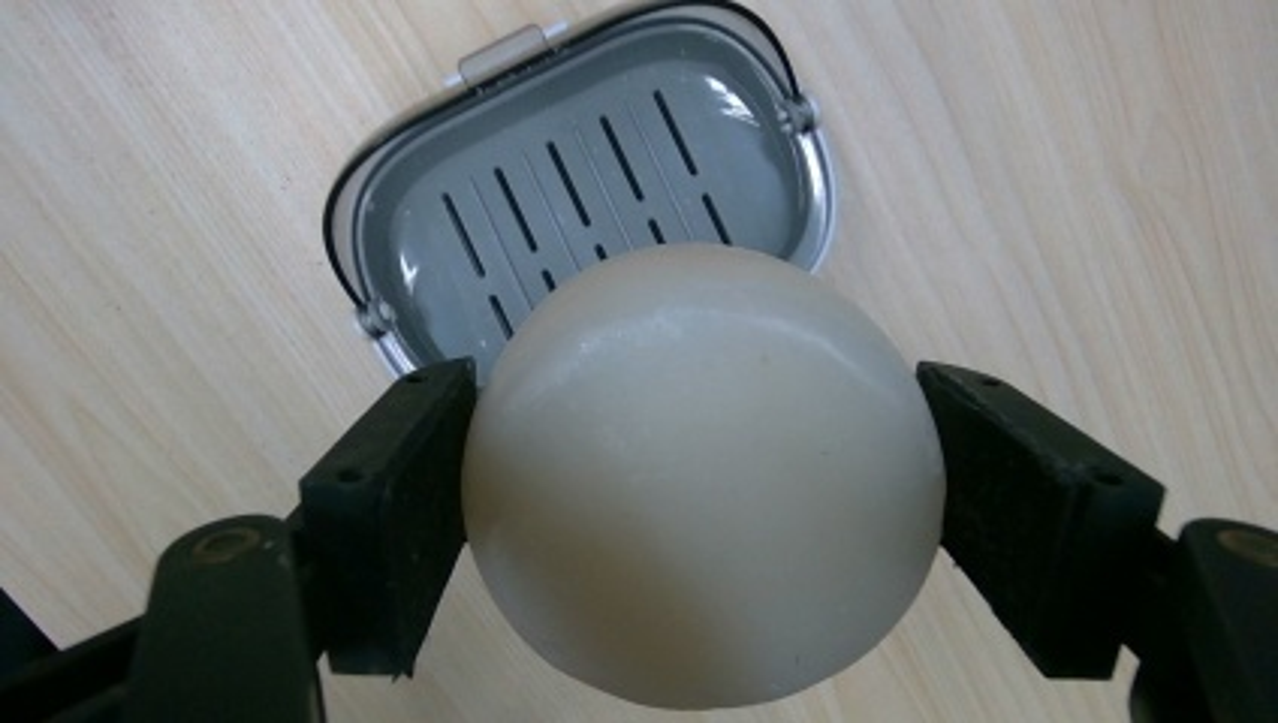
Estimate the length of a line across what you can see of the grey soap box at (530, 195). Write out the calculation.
Physical span: about 14.4 cm
Opposite edges: (332, 263), (808, 101)
Span in pixels = sqrt((808 - 332)^2 + (263 - 101)^2) = 503 px
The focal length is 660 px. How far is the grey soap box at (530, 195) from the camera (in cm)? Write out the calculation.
Depth = focal length * physical span / span in pixels = 660 * 14.4 / 503 = 18.9 cm
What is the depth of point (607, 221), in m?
0.199
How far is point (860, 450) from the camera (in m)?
0.076
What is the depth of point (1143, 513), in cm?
6.5
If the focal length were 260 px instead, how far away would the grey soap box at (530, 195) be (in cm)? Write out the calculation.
Depth = focal length * physical span / span in pixels = 260 * 14.4 / 503 = 7.4 cm
